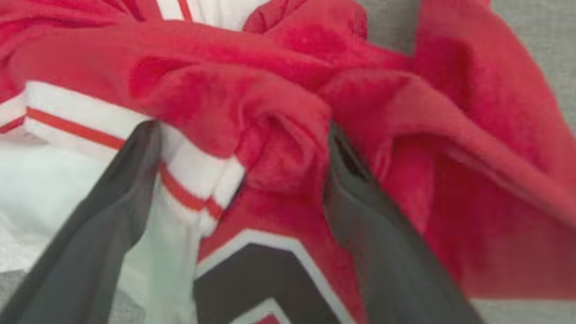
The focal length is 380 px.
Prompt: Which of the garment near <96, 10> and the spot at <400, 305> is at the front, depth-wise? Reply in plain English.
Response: Between the spot at <400, 305> and the garment near <96, 10>, the nearer to the camera turns out to be the spot at <400, 305>.

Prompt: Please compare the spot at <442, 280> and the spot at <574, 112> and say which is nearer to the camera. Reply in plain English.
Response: Between the spot at <574, 112> and the spot at <442, 280>, the nearer to the camera turns out to be the spot at <442, 280>.

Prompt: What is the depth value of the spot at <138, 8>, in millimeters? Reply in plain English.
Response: The spot at <138, 8> lies at roughly 142 mm from the camera.

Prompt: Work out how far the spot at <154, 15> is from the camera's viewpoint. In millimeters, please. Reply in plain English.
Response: The spot at <154, 15> lies at roughly 145 mm from the camera.

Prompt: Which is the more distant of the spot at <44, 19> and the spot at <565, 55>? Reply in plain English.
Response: As for the spot at <44, 19> and the spot at <565, 55>, the farther away is the spot at <565, 55>.

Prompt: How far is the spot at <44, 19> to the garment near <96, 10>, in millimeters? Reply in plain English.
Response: The straight-line distance between the spot at <44, 19> and the garment near <96, 10> is 20 mm.

